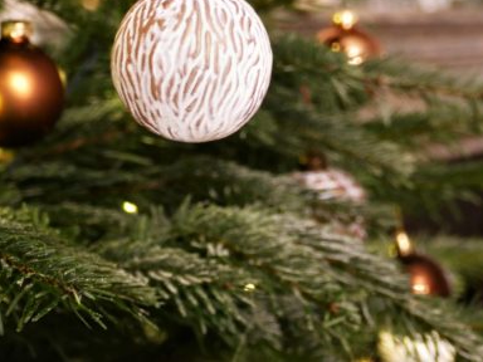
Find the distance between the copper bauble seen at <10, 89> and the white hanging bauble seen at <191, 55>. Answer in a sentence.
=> The segment joining the copper bauble seen at <10, 89> and the white hanging bauble seen at <191, 55> has a length of 6.0 inches.
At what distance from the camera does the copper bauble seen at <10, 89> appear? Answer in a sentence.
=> The estimated depth of the copper bauble seen at <10, 89> from the camera is 34.3 inches.
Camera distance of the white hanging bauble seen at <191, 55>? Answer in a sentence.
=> The camera sees the white hanging bauble seen at <191, 55> at a depth of 30.5 inches.
